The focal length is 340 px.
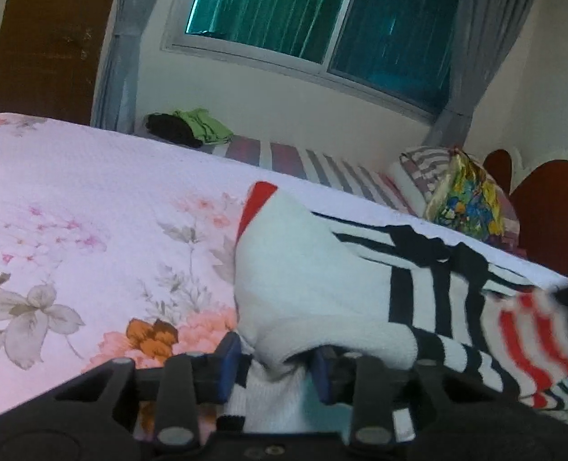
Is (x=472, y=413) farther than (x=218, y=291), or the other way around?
(x=218, y=291)

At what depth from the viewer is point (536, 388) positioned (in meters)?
0.166

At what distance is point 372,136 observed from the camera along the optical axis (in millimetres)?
1817

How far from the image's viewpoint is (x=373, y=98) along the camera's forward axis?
1.748 m

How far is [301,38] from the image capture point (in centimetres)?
161.3

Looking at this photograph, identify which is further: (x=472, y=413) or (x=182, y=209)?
(x=182, y=209)

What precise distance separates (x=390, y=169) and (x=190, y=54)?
4.126 ft

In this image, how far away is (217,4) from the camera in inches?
58.82

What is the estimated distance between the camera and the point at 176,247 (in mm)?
229

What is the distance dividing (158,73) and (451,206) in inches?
62.38

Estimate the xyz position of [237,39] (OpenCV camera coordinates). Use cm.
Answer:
(-24.2, -104.5, 159.5)

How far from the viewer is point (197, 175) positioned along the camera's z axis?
0.358 metres

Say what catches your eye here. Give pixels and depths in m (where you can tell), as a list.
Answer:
- bed [58, 205]: 0.222 m
- striped garment [375, 278]

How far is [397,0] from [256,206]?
194.8 cm

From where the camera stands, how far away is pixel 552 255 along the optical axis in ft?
3.885

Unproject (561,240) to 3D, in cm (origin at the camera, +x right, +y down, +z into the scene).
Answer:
(128.3, 1.3, 114.6)

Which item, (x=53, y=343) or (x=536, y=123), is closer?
(x=53, y=343)

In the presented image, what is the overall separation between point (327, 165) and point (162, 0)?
4.149 ft
